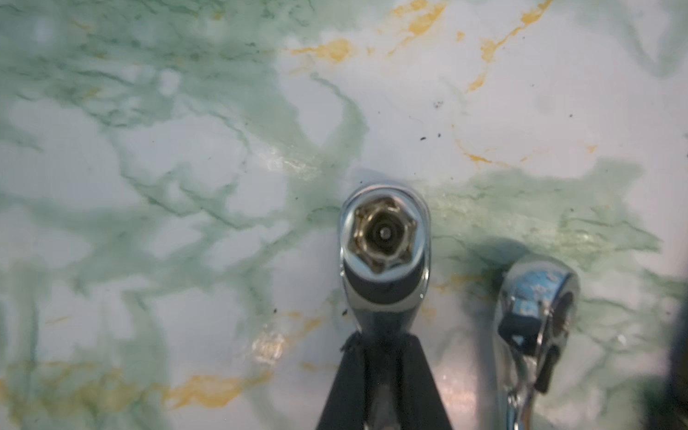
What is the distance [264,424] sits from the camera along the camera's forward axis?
122 millimetres

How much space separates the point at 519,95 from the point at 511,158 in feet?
0.067

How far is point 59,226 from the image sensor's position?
12.2 cm

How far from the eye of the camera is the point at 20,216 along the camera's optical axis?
0.403ft

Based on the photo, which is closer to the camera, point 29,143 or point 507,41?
point 507,41

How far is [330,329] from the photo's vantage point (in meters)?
0.115

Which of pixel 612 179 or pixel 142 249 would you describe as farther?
pixel 142 249

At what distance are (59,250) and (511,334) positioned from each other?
0.496 feet

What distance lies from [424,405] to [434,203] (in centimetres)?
5.6

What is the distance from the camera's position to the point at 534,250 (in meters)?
0.103

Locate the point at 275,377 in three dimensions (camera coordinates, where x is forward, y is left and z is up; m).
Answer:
(0.120, 0.022, -0.052)

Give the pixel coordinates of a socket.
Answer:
[384, 236]

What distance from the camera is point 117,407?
128mm

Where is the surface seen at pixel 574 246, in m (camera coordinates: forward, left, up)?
(0.102, -0.081, -0.010)

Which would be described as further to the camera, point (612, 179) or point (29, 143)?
point (29, 143)

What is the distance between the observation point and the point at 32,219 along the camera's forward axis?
123mm

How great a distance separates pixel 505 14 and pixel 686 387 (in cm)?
13.2

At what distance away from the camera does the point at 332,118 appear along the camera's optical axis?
106 mm
